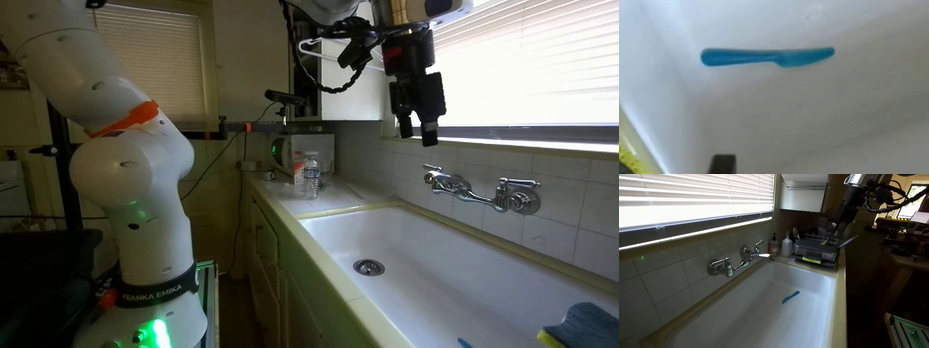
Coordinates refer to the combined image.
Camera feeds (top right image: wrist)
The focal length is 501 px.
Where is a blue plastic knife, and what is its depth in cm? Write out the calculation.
Position in the image: (768, 57)
Opposite edges: (700, 58), (831, 57)
Size in pixels = √((831 - 700)² + (58 - 57)²) = 131 px
Actual size ≈ 17.1 cm
Distance from the camera = focal length · actual size / size in pixels = 501 · 17.1 / 131 = 65.4 cm
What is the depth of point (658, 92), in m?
0.57
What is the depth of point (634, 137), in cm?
51.8
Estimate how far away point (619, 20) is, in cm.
51.6
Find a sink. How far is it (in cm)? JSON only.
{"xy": [913, 2], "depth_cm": 64.0}
